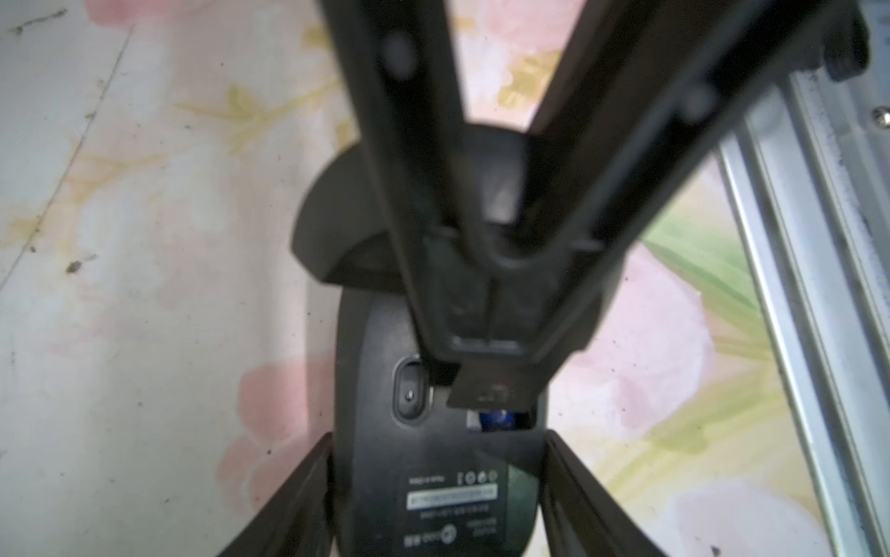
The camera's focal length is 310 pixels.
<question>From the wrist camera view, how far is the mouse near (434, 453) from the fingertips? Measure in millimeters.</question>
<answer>26 mm</answer>
